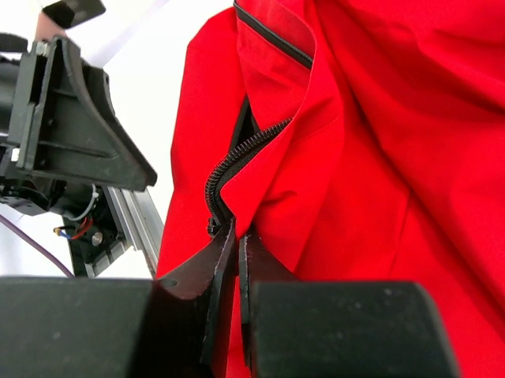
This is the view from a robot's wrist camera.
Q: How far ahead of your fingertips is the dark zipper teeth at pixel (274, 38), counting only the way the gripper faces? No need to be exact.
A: About 11 centimeters.
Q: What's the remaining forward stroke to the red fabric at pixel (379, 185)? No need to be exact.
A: About 9 centimeters.
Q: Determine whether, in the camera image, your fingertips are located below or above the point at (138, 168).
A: Below.
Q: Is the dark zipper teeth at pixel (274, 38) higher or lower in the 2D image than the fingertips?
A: Higher.
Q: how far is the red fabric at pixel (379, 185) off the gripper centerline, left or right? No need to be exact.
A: 11 centimeters to the right.
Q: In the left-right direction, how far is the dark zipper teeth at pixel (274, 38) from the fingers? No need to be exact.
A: 2 centimeters to the right.
